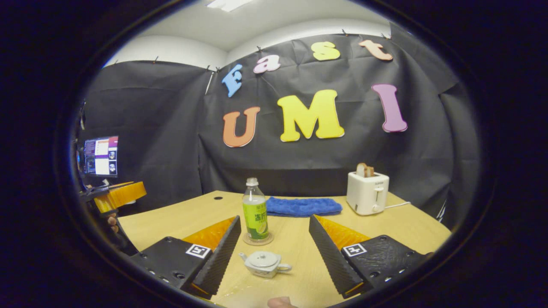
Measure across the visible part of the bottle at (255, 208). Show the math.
Actual span: about 5.5 cm
Edges: (243, 210), (266, 207)
Apparent span = sqrt((266 - 243)^2 + (210 - 207)^2) = 23 px
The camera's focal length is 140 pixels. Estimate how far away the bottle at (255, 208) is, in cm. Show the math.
Distance from the camera = focal length * actual span / apparent span = 140 * 5.5 / 23 = 33.5 cm
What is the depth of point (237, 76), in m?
0.96
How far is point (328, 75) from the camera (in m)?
0.64
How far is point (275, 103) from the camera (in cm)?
78.6
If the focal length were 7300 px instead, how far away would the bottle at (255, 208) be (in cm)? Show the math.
Distance from the camera = focal length * actual span / apparent span = 7300 * 5.5 / 23 = 1745.7 cm
